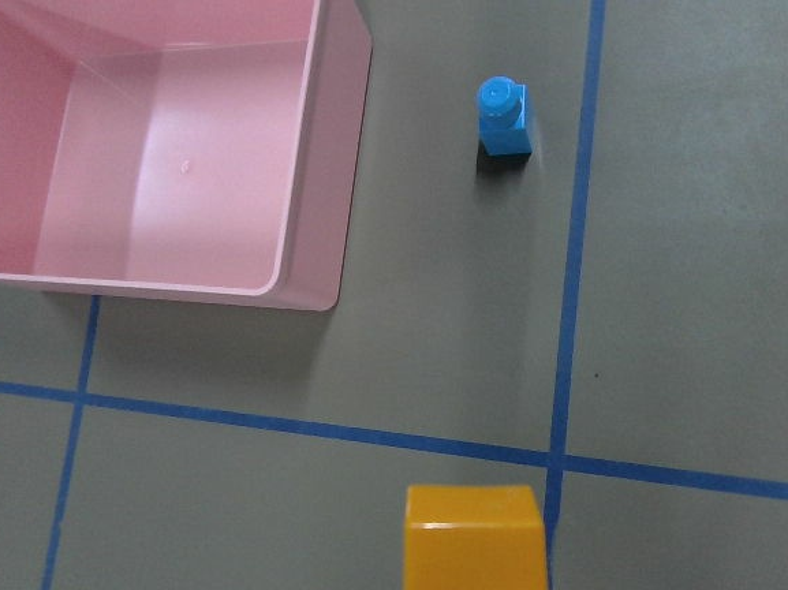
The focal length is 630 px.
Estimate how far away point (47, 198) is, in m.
0.57
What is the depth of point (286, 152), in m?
0.50
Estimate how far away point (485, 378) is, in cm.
42.5
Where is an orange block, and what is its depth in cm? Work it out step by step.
Position in the image: (475, 559)
Opposite edges: (404, 570), (545, 570)
Span in pixels = 545 - 404 = 141 px
Actual span ≈ 3.2 cm
Depth = focal length * actual span / span in pixels = 630 * 3.2 / 141 = 14.3 cm
